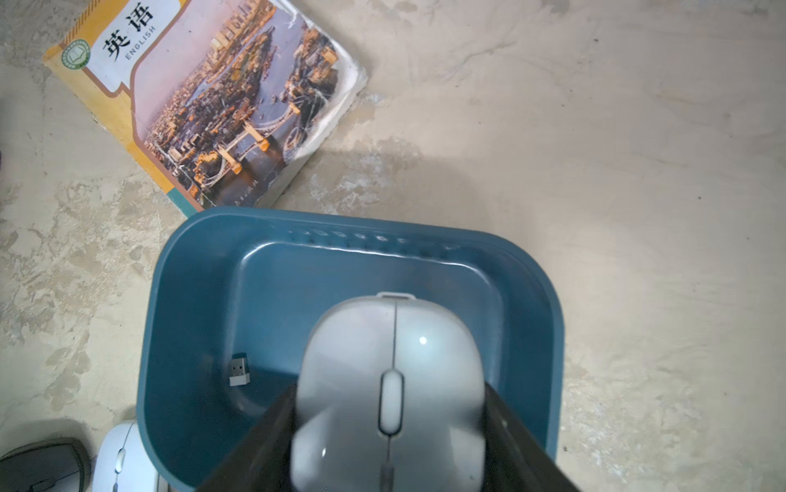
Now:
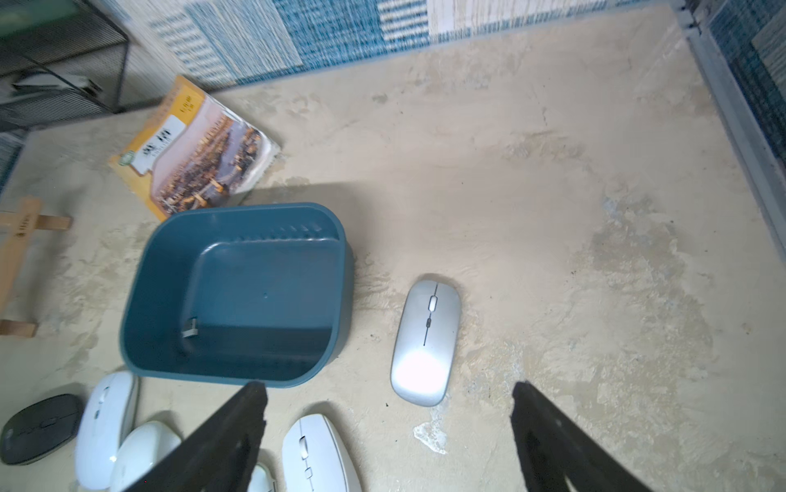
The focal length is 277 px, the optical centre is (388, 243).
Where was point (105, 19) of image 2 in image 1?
out of view
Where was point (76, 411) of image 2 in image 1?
[80, 467]
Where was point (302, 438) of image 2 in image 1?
out of view
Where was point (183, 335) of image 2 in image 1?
[229, 383]
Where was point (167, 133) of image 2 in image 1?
[146, 14]
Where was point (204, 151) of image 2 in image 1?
[224, 63]
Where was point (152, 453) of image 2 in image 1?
out of view
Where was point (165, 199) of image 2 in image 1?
[164, 150]
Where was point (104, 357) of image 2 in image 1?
[104, 388]
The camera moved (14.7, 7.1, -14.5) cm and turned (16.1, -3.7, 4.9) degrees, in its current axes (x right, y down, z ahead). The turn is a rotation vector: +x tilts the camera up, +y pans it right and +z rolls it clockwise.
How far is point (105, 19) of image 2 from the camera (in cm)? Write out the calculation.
Match in image 1: out of view, so can't triangulate
Depth ≈ 39.8 cm
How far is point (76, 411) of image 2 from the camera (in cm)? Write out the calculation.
Match in image 1: (80, 467)
Lens distortion: small, but non-square pixels can throw off triangulation
Depth ≈ 33.8 cm
